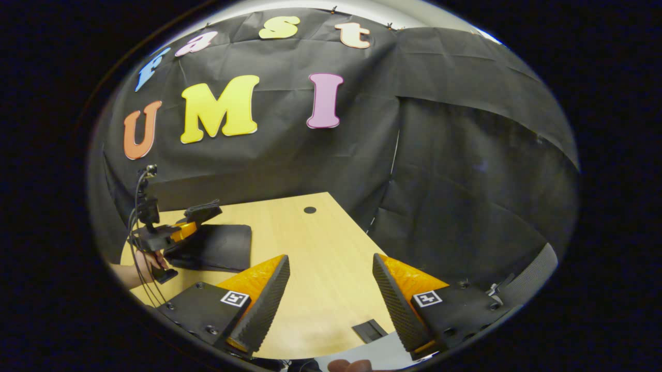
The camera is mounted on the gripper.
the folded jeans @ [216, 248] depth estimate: 16.5 inches.
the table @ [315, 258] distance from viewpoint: 18.5 inches.
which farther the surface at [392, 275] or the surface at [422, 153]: The surface at [422, 153].
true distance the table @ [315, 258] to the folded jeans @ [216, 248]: 13.2 inches.
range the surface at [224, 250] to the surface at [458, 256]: 42.8 inches.
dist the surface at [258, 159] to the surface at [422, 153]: 30.7 inches.
